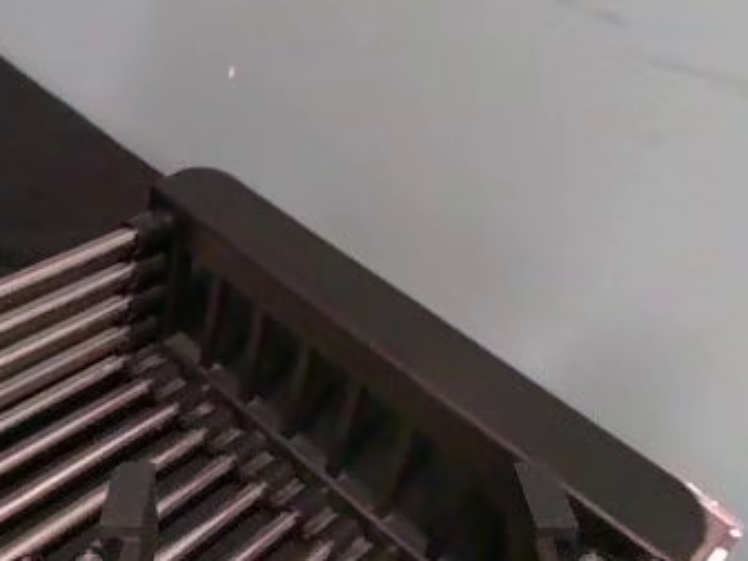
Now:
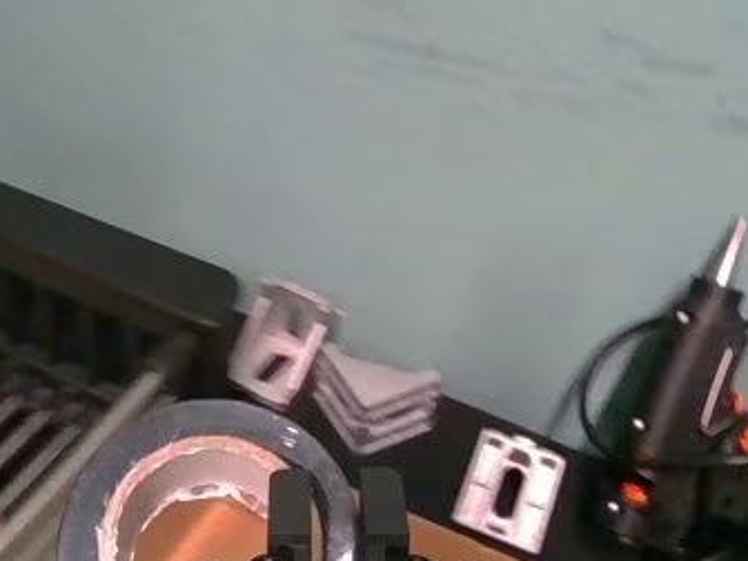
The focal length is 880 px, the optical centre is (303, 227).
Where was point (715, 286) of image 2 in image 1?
out of view
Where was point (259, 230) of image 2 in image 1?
[647, 397]
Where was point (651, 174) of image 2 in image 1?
out of view
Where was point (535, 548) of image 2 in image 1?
out of view
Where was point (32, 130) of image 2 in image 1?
[372, 197]
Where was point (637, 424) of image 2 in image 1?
out of view
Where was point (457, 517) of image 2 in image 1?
out of view
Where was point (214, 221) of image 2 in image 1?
[585, 368]
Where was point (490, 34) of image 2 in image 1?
out of view
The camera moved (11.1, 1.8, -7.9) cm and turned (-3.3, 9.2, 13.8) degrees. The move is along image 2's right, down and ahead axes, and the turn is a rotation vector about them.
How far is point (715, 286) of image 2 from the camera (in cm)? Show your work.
In image 1: out of view, so can't triangulate
Estimated depth ≈ 32.3 cm
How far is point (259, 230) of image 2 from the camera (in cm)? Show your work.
In image 1: (647, 397)
Lens distortion: small
With the camera's turn undone = (647, 397) rotated by (3.3, -9.2, -13.8) degrees = (514, 273)
Disparity in x = 514 - 259 = 255 px
Pixels from centre = 514 - 303 = 211 px
Depth = (focal length * move right - pixels from centre * move ahead) / disparity = (880 * 11.1 - 211 * (-7.9)) / 255 = (9768 - (-1666.9)) / 255 = 11434.9 / 255 = 44.8 cm
